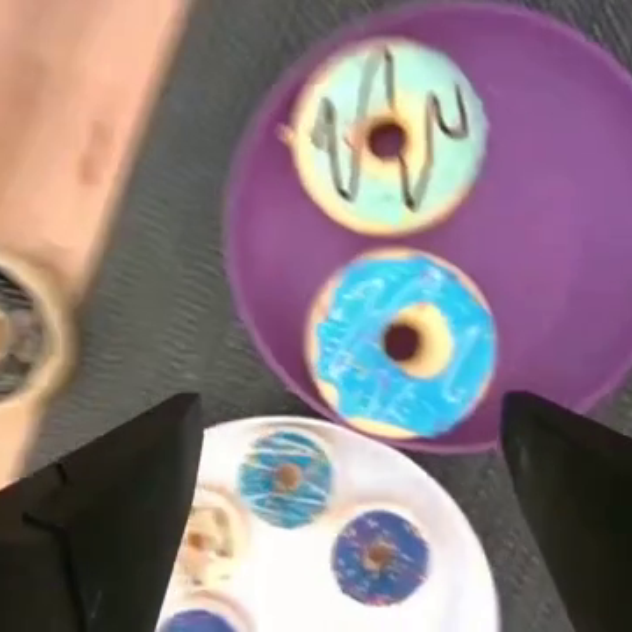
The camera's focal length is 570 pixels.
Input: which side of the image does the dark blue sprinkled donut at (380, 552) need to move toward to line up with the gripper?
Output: left
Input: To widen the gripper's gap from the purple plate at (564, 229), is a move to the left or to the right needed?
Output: left
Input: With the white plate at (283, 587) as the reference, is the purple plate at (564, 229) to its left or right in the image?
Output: right
